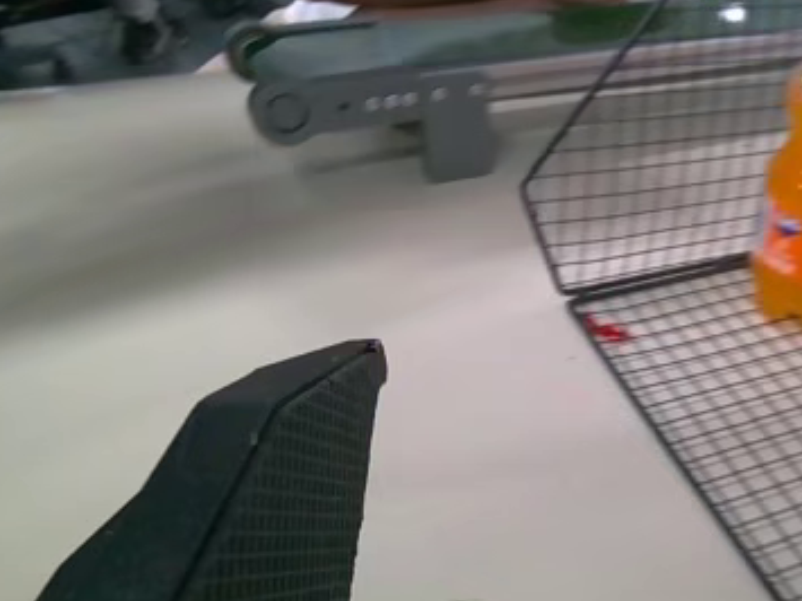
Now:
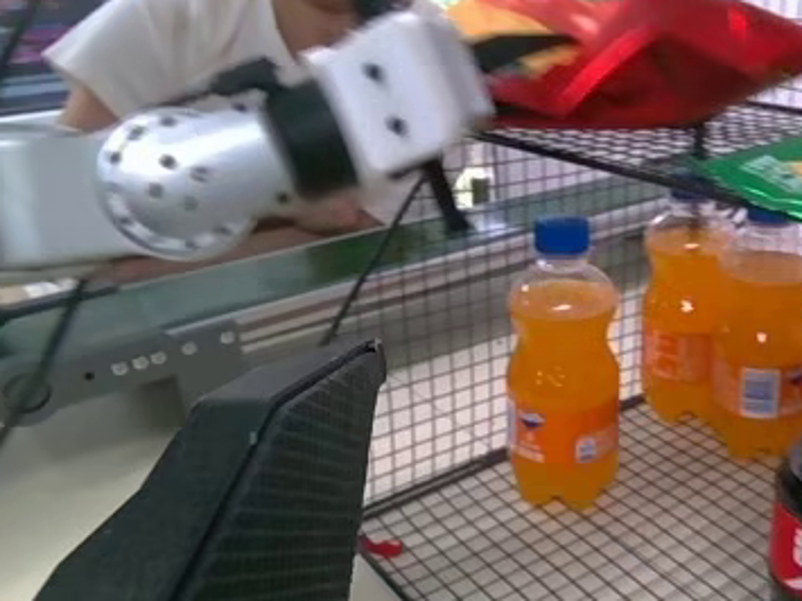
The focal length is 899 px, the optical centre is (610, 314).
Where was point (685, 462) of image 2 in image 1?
out of view
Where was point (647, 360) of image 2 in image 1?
out of view
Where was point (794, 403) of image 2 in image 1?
out of view
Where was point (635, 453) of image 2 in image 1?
out of view
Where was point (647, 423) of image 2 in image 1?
out of view
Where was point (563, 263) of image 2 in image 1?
out of view
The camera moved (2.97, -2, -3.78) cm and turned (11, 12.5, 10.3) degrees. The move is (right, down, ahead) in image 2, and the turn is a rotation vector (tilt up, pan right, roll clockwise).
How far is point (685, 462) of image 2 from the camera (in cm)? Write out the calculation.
Same point in image 1: out of view, so can't triangulate
Estimated depth ≈ 53.3 cm
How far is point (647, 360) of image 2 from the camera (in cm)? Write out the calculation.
Same point in image 1: out of view, so can't triangulate
Estimated depth ≈ 56.7 cm
